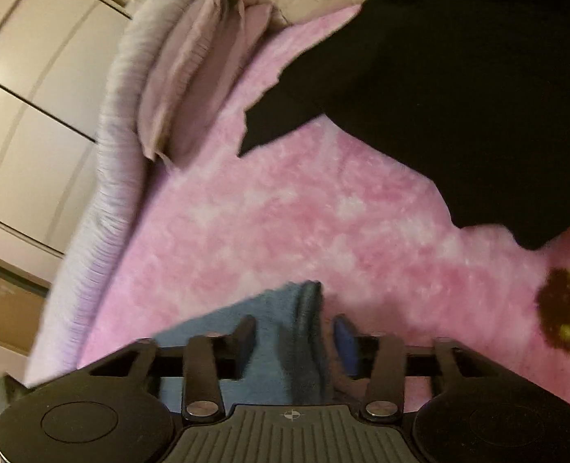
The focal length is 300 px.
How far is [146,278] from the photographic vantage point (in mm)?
551

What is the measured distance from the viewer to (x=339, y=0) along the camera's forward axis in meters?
0.414

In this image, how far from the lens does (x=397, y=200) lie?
218 millimetres

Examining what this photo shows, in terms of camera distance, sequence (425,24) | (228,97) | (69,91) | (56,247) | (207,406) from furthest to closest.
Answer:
(56,247), (69,91), (228,97), (425,24), (207,406)

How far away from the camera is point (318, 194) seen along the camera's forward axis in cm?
29.3

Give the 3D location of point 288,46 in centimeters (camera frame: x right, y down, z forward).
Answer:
(0.6, -37.7, 53.3)

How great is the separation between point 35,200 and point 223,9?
193.9 centimetres

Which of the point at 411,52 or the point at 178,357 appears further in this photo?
the point at 411,52

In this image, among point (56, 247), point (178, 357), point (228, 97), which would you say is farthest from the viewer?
point (56, 247)

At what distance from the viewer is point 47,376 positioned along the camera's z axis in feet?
2.388

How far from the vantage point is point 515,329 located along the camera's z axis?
119 millimetres

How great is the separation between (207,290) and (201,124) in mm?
419

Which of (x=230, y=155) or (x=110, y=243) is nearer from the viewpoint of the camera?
(x=230, y=155)

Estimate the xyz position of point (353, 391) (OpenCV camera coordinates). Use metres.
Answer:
(0.040, 0.093, 0.155)

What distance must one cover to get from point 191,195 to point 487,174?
50.3 cm

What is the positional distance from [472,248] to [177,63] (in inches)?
25.55

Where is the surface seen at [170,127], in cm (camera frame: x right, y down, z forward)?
(-25.6, -23.3, 61.3)

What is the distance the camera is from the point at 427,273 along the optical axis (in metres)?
0.177

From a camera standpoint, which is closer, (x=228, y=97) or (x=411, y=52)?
(x=411, y=52)

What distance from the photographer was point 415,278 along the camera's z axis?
0.182 metres

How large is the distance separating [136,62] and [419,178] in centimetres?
68.2

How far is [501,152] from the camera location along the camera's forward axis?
13.5cm

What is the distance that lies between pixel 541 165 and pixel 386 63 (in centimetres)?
14.6
